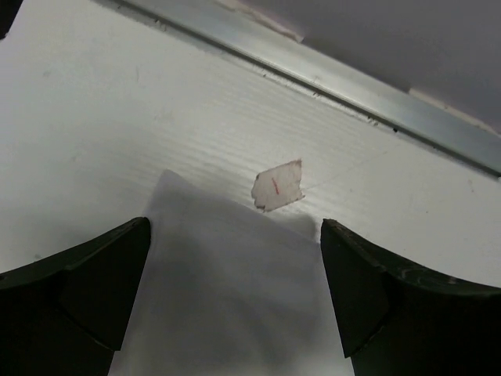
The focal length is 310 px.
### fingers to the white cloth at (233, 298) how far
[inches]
The gap is 1.5 in.

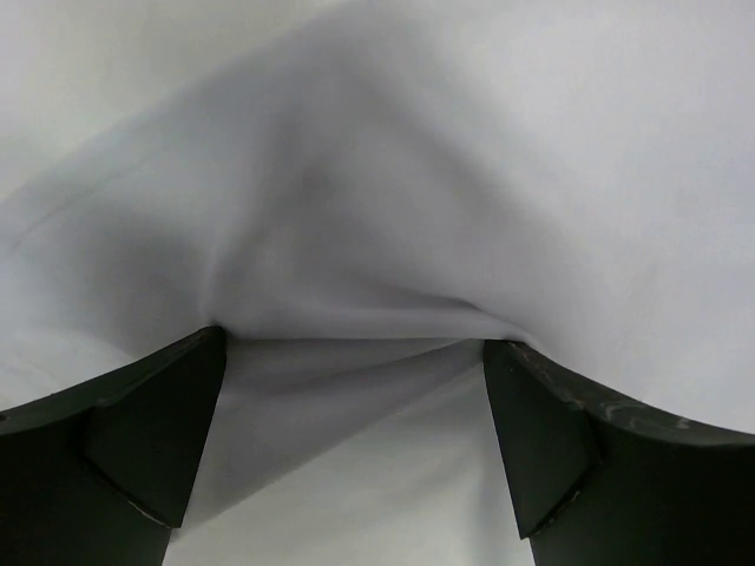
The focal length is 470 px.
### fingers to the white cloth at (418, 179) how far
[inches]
The gap is 2.2 in.

